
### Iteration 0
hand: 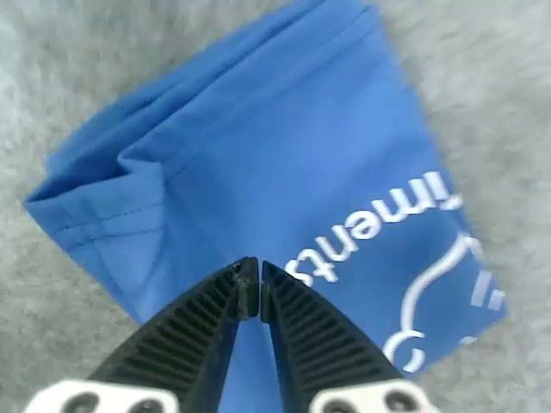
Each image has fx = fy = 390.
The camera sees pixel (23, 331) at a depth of 7.3in.
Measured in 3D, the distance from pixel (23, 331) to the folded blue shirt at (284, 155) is 6.0in.
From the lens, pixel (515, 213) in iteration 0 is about 7.3in away.
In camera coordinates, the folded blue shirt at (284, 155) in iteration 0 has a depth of 6.4in.

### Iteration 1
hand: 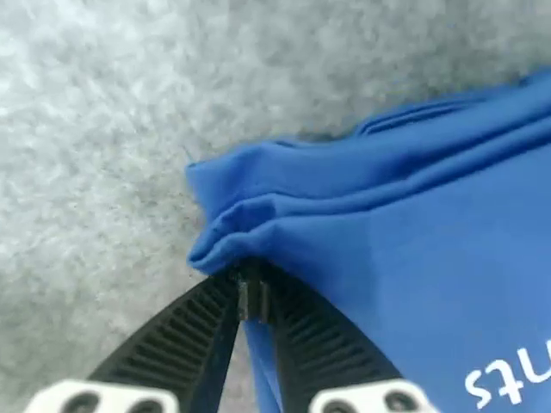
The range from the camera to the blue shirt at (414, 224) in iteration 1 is 4.3in.

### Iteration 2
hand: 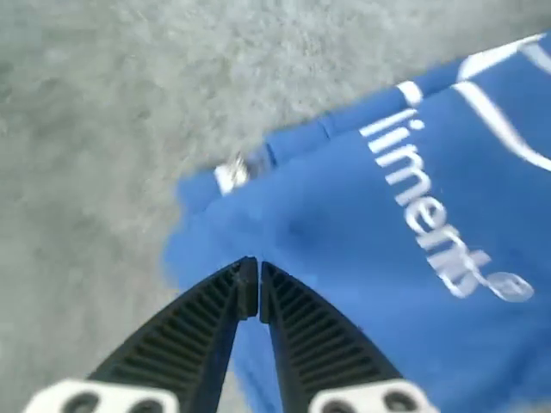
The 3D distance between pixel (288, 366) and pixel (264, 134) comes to 3.5in.
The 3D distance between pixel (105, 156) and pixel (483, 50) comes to 5.8in.
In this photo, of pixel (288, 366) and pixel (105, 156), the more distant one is pixel (105, 156).

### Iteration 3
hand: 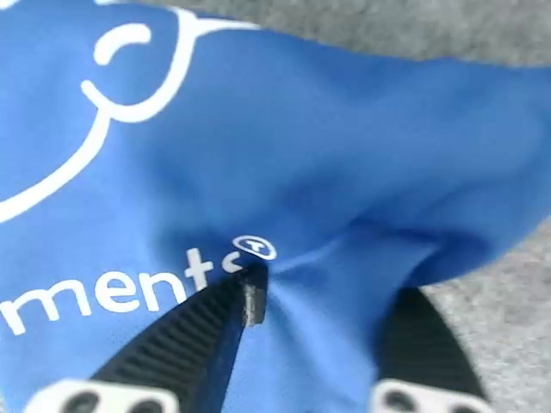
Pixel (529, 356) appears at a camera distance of 5.1in.
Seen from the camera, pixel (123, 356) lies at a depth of 3.4in.
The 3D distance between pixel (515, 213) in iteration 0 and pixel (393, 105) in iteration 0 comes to 3.2in.
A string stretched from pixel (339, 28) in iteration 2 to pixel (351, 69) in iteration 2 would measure 0.6in.
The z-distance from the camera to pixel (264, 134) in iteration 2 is 5.9in.
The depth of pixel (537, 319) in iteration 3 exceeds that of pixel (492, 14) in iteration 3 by 1.6in.
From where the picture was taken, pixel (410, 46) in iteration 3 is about 3.3in away.
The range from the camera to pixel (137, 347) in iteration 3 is 3.5in.
